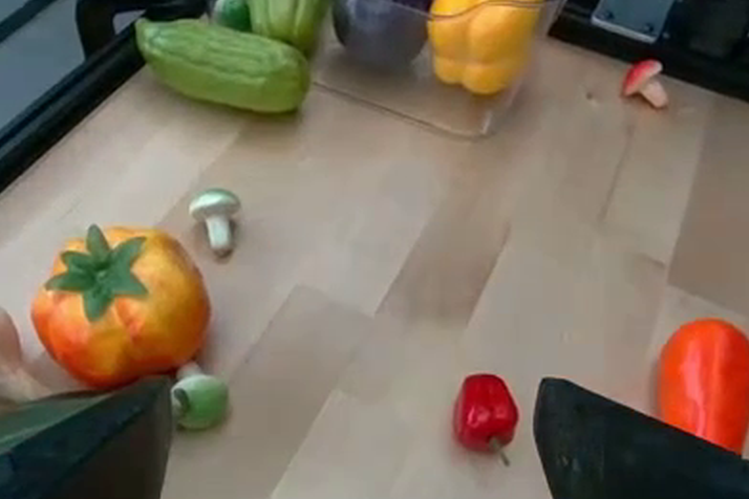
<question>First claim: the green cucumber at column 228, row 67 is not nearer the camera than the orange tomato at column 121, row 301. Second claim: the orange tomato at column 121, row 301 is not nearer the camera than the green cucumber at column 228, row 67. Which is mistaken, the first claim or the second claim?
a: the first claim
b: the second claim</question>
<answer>b</answer>
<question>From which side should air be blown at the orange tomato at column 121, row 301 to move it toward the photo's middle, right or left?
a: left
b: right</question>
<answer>a</answer>
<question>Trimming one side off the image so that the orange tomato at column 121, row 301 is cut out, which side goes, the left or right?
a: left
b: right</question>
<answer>a</answer>
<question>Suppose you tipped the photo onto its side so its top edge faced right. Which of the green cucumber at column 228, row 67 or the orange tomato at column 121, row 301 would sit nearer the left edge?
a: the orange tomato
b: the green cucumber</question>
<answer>a</answer>
